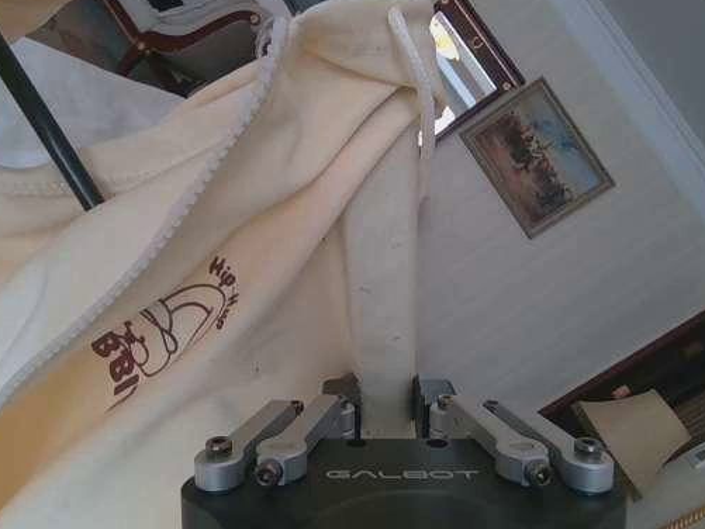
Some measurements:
Please tell me the depth of the point at (687, 58) as seen from the camera. [meters] Tell me briefly.

Close to 2.82 m.

what is distance of the point at (639, 66) to the camera
[meters] Tell me briefly.

3.26 m or so.

Give me the depth of the point at (615, 106). [meters] Tell me briefly.

About 3.34 m from the camera.

Checking: how far is the point at (676, 303) from my camera right now, in meters? Tell me briefly.

Roughly 3.40 m.

